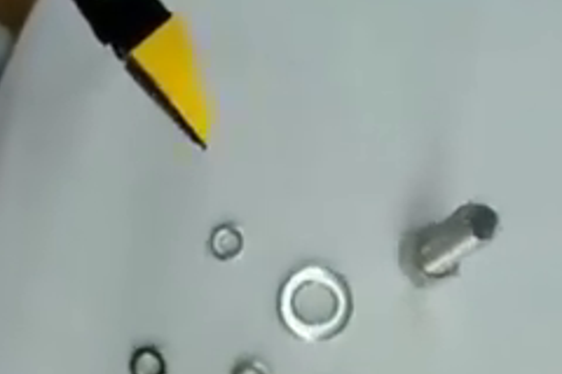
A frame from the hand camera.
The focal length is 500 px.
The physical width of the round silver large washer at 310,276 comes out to 3.4 cm.
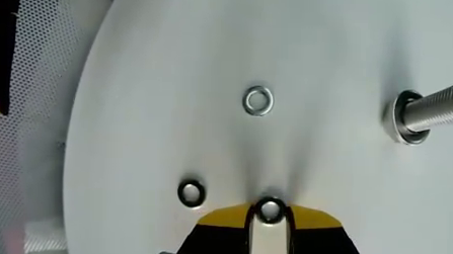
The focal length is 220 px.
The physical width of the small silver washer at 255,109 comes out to 1.8 cm.
